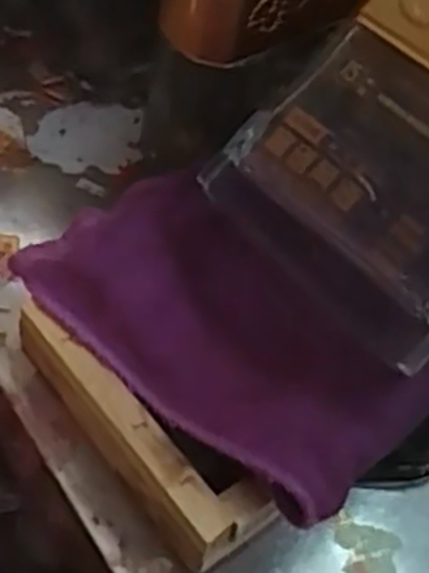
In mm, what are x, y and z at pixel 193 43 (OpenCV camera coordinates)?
(-9, -109, 380)

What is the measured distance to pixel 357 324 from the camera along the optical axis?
31.6 cm

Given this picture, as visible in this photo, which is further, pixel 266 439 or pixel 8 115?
pixel 8 115

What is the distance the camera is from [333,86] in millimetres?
332

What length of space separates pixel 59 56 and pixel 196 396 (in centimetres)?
26.1

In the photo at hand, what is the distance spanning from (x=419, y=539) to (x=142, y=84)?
27.8 cm

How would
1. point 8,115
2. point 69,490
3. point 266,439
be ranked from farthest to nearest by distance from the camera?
1. point 8,115
2. point 69,490
3. point 266,439

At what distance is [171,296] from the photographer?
34.4 cm

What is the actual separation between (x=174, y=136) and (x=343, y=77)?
0.449 ft

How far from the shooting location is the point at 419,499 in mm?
372

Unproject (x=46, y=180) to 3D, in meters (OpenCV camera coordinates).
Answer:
(-0.088, -0.055, 0.447)

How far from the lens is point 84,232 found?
365 millimetres

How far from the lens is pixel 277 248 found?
1.094ft

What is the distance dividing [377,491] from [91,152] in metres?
0.223

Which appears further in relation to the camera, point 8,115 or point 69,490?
point 8,115

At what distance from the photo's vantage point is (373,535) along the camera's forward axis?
35.7 centimetres

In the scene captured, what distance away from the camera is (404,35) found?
325 mm

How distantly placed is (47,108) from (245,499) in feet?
0.844

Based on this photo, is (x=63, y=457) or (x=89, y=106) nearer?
(x=63, y=457)

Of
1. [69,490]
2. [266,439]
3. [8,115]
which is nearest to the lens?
[266,439]

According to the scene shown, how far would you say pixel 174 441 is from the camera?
0.323 meters

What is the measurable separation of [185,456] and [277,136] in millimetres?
124

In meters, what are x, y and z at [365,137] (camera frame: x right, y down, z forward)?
(0.056, -0.055, 0.319)
